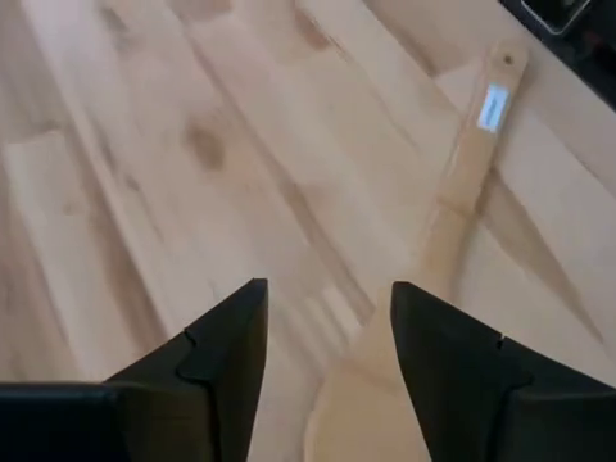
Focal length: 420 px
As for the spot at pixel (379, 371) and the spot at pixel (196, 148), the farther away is the spot at pixel (196, 148).
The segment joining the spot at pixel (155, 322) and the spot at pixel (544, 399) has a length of 19.3cm.
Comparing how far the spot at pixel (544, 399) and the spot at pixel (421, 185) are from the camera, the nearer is the spot at pixel (544, 399).
